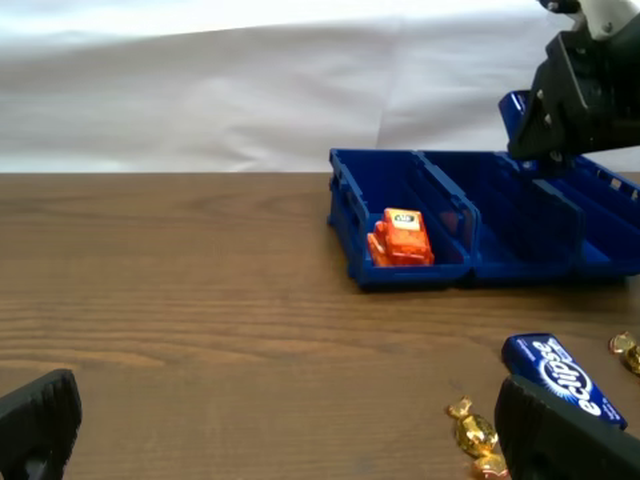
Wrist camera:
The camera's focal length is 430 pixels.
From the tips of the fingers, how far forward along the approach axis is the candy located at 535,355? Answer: About 17.6 cm
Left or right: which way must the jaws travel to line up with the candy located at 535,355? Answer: Right
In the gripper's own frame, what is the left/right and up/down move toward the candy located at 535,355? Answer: Right by 17.0 cm / down by 13.3 cm
